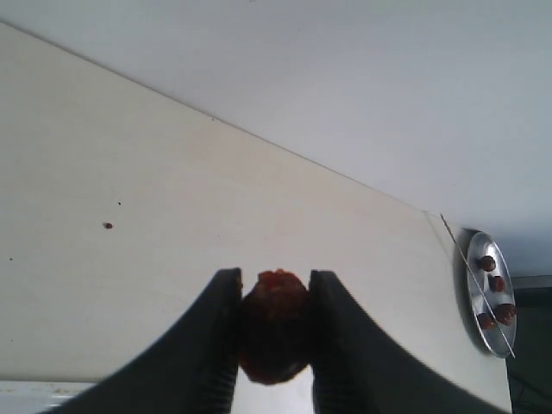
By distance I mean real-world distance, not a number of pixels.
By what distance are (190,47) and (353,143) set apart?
198 mm

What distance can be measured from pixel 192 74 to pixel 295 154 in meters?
0.16

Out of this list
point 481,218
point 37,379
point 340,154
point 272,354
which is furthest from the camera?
point 481,218

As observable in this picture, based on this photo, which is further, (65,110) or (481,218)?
(481,218)

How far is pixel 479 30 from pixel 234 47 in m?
0.15

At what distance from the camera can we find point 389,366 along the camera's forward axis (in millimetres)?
72

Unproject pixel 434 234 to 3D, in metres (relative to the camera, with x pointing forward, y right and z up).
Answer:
(0.648, 0.242, -0.071)

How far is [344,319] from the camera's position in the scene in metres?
0.09

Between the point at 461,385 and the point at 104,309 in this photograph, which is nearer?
the point at 104,309

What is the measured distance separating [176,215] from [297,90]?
0.14 m

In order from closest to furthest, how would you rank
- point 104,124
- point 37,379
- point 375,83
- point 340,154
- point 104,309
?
point 37,379, point 104,309, point 104,124, point 375,83, point 340,154

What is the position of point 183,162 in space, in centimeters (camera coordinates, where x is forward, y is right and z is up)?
(34.0, -7.3, 2.0)

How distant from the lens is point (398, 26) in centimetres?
26.1

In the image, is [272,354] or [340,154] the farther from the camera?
[340,154]

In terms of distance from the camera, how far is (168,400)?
60 millimetres

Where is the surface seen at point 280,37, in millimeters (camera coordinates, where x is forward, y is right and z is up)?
(276, 4, 97)

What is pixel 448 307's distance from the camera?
62.5cm

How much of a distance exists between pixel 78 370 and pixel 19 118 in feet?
0.51

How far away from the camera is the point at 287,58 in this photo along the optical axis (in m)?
0.30

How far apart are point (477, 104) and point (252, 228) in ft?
0.70

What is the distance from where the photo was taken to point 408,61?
0.972ft

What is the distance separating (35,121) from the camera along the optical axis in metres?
0.27

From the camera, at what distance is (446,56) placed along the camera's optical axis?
0.29 meters
